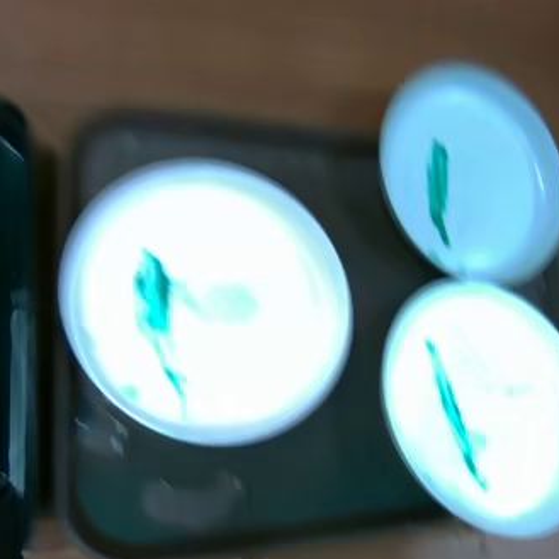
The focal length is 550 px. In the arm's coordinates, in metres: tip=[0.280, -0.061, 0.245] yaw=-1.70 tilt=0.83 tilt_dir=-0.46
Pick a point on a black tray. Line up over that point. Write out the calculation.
Black tray: pixel (162, 498)
Where the gripper would land: (148, 492)
Gap right in the picture ≈ 0.009 m
Gap up in the picture ≈ -0.004 m
Picture right, in the arm's axes = (cos(yaw), sin(yaw)) = (cos(-1.70), sin(-1.70)) = (-0.129, -0.992)
Picture up, in the arm's axes = (-sin(yaw), cos(yaw)) = (0.992, -0.129)
Move = gap right × picture right + gap up × picture up = 0.009 × (-0.129, -0.992) + (-0.004) × (0.992, -0.129) = (-0.005, -0.008) m
Goal = tip + move = (0.280, -0.061) + (-0.005, -0.008) = (0.275, -0.069) m
Length of the move = √((-0.005)² + (-0.008)²) = 0.009 m
Already lined up (within 0.02 m)? 0.009 < 0.02, so yes
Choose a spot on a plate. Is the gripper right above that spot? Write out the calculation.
Plate: pixel (203, 286)
Where the gripper would land: (148, 492)
Gap right in the picture ≈ 0.024 m
Gap up in the picture ≈ 0.131 m
Picture right, in the arm's axes = (cos(yaw), sin(yaw)) = (cos(-1.70), sin(-1.70)) = (-0.129, -0.992)
Picture up, in the arm's axes = (-sin(yaw), cos(yaw)) = (0.992, -0.129)
Move = gap right × picture right + gap up × picture up = 0.024 × (-0.129, -0.992) + 0.131 × (0.992, -0.129) = (0.127, -0.041) m
Goal = tip + move = (0.280, -0.061) + (0.127, -0.041) = (0.407, -0.102) m
Length of the move = √(0.127² + (-0.041)²) = 0.133 m
Lined up (within 0.02 m)? 0.133 ≥ 0.02, so no
